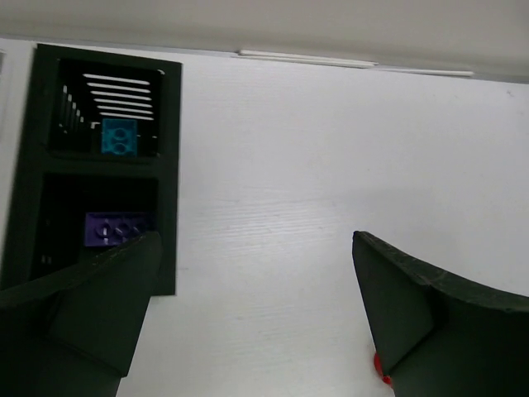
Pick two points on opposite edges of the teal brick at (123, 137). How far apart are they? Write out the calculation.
Real span: about 3.2 cm
Opposite edges: (102, 137), (136, 137)
Span in pixels = 136 - 102 = 34 px
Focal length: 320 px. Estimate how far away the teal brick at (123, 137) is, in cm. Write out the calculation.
Distance from the camera = focal length * real span / span in pixels = 320 * 3.2 / 34 = 30.1 cm
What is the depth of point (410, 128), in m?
0.493
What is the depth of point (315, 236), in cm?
40.8
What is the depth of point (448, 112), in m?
0.525
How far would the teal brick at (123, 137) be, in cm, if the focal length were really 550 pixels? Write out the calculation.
Distance from the camera = focal length * real span / span in pixels = 550 * 3.2 / 34 = 51.8 cm
